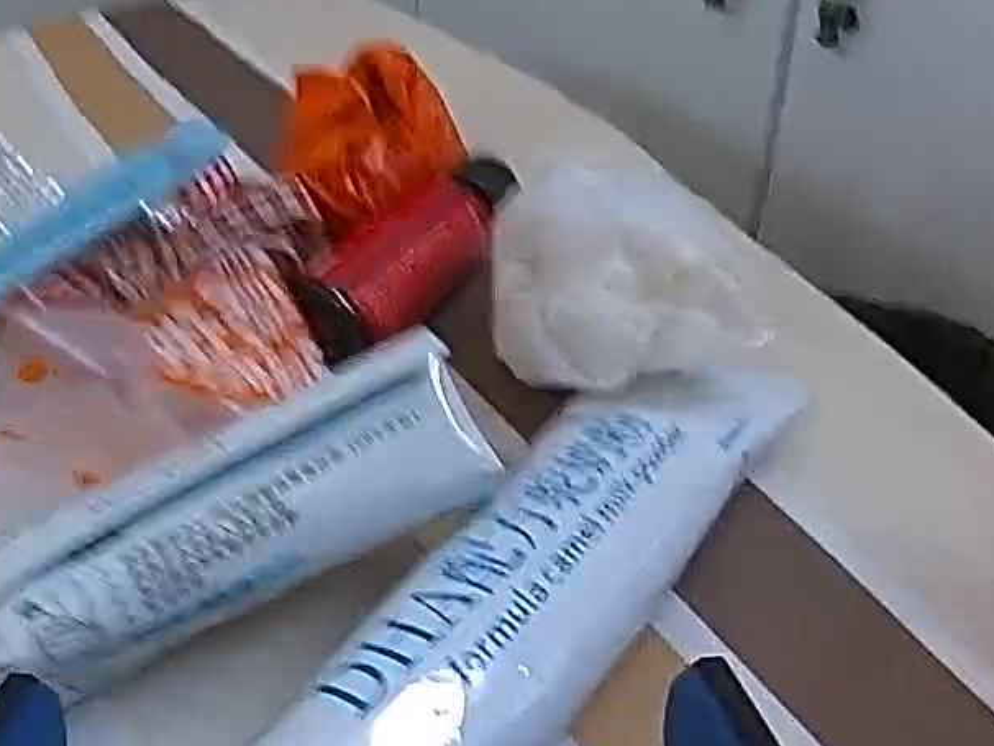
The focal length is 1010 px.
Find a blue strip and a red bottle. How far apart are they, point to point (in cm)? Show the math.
Blue strip: at (53, 251), depth ≈ 19.3 cm
Red bottle: at (399, 274), depth ≈ 20.1 cm
Gap in the image plane ≈ 6.9 cm
Depth gap = 20.1 − 19.3 = 0.8 cm
Distance = √(gap in the image plane² + depth gap²) = √(6.9² + 0.8²) = 6.9 cm
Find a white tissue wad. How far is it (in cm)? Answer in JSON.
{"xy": [604, 282], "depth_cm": 17.5}
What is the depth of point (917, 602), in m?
0.156
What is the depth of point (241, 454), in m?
0.137
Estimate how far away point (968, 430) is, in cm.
18.7
